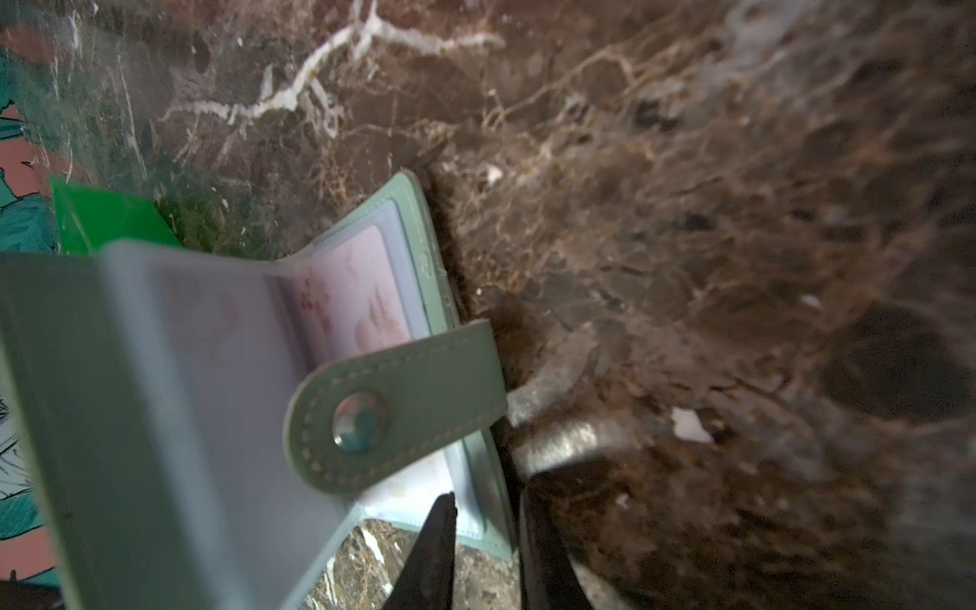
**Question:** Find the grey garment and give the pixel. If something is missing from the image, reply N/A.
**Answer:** N/A

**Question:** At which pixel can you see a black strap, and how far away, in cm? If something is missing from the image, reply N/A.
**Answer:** N/A

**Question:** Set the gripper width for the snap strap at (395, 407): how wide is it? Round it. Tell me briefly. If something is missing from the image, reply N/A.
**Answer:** Looks like 2 centimeters.

